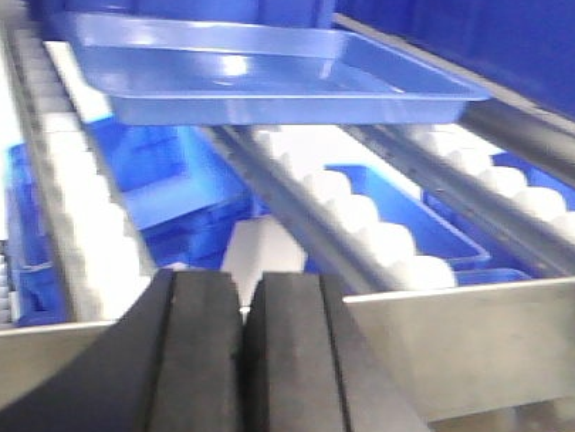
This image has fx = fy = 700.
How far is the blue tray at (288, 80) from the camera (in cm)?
53.8
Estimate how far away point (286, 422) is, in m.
0.078
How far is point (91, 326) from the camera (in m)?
0.250
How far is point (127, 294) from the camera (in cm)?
29.7
